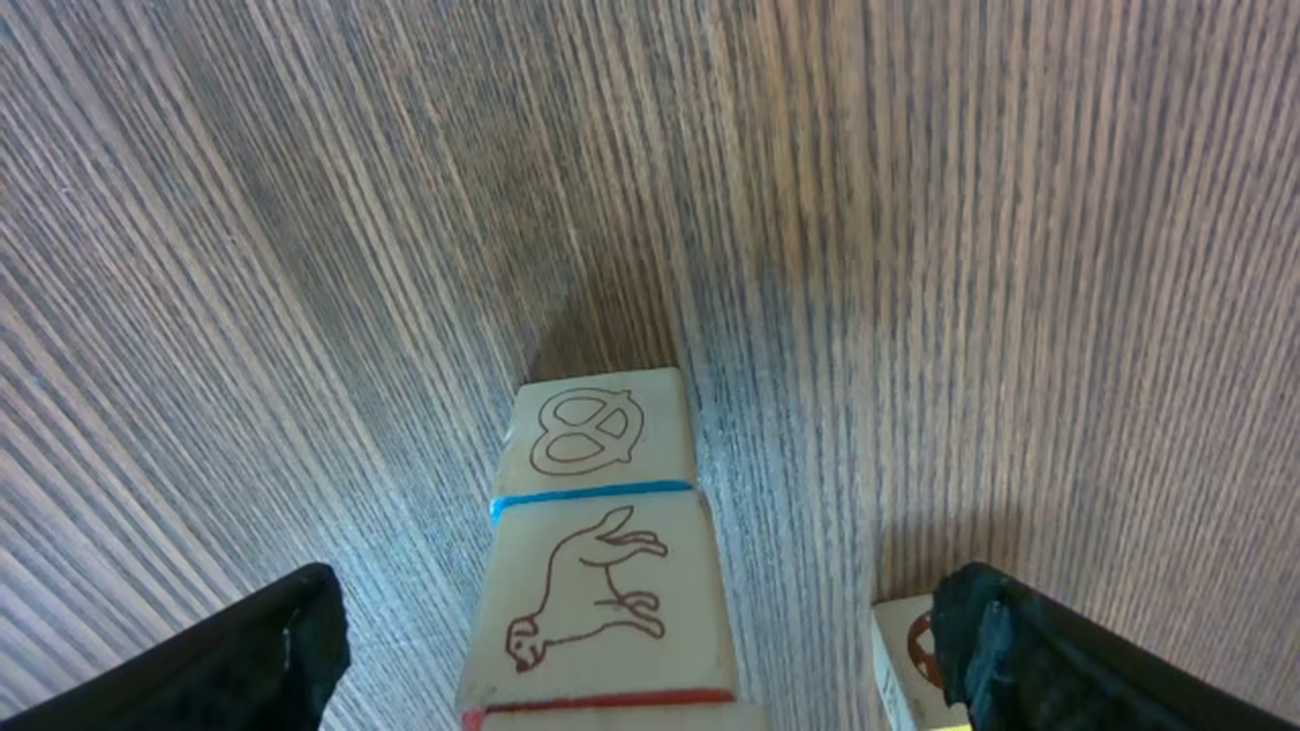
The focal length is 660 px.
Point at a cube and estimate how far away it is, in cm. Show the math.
Pixel: (598, 437)
Edges: (505, 453), (690, 423)
Size in pixels = sqrt((690 - 505)**2 + (453 - 423)**2) = 187 px
True size ~ 2.9 cm
Depth = focal length * true size / size in pixels = 660 * 2.9 / 187 = 10.2 cm
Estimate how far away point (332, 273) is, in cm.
10.7
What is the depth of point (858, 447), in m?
0.128
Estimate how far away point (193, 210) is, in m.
0.101
